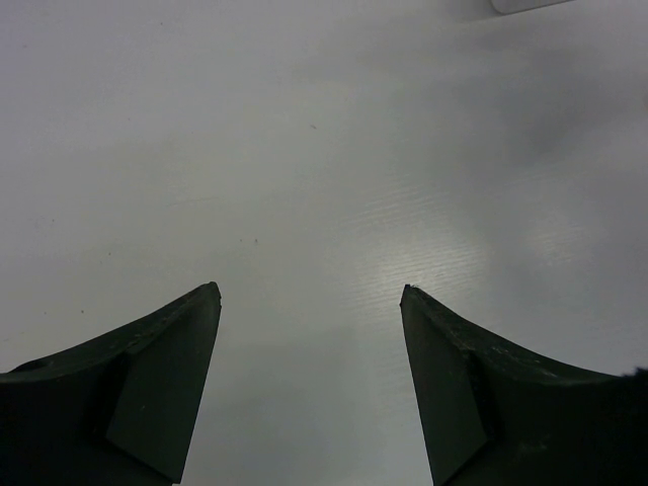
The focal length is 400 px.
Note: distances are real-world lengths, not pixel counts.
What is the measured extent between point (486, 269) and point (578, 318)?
0.220 ft

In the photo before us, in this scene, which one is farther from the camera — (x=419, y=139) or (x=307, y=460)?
(x=419, y=139)

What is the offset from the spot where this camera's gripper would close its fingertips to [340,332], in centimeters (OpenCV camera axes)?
(1.5, 3.9, 10.8)

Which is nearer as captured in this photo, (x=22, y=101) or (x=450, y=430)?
(x=450, y=430)

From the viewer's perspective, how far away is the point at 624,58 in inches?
11.85

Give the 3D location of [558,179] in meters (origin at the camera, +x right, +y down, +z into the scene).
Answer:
(0.164, -0.045, 0.280)

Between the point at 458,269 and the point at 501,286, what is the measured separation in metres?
0.031

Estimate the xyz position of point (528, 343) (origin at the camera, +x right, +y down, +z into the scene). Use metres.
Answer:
(0.130, 0.065, 0.256)

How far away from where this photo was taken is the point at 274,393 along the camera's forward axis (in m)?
0.249

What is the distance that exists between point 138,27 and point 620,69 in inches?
14.64

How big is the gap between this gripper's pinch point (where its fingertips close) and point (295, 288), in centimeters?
11.6

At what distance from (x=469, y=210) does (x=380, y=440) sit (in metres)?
0.162

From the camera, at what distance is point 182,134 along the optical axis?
28.7 cm

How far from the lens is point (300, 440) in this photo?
244mm

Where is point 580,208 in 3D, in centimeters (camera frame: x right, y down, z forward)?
(17.7, -2.5, 27.5)

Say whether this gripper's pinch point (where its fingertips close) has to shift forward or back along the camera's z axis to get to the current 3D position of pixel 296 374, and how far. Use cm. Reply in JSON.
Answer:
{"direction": "forward", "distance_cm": 10.3}

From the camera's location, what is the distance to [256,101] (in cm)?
29.3

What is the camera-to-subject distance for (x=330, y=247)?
269 mm

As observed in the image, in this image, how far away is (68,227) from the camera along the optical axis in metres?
0.272

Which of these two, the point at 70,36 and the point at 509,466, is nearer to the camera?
the point at 509,466

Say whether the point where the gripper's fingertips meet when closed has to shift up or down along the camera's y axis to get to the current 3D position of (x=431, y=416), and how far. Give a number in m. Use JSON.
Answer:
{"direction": "down", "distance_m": 0.029}

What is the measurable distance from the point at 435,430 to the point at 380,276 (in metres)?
0.164

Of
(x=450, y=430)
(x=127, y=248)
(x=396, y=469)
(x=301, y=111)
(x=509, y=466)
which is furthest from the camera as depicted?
(x=301, y=111)

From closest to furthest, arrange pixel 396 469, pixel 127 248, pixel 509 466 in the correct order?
pixel 509 466 → pixel 396 469 → pixel 127 248

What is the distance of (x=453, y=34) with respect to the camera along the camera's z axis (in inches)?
12.03

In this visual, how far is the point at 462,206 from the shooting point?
27.6cm

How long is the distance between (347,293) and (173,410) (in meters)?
0.166
